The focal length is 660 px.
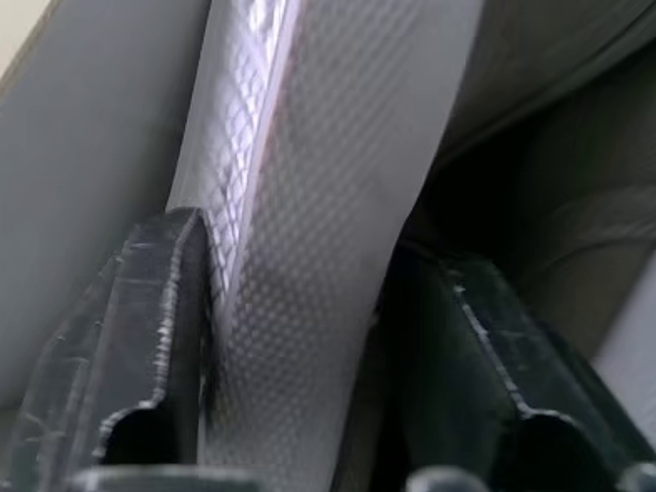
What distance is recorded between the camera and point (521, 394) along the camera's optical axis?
65 millimetres

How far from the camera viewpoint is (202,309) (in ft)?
0.243

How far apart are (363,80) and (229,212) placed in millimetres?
22

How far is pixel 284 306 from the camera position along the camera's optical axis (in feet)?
0.256

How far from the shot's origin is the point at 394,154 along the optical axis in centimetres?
7.6

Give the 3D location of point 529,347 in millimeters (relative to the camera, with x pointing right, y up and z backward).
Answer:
(20, -10, -70)

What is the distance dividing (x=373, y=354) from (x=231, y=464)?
0.023 meters

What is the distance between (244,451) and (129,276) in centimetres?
2.7

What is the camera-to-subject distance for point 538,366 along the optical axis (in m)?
0.068

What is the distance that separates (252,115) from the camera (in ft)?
0.247

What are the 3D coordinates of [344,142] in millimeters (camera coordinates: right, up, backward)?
(2, 12, -74)

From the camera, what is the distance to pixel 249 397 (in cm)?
7.9

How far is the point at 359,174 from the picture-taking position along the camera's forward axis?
76 mm

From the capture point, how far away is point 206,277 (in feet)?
0.258

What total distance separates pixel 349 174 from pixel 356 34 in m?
0.016

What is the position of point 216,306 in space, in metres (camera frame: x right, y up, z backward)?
(-0.013, -0.007, -0.077)

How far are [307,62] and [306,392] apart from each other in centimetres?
4.0
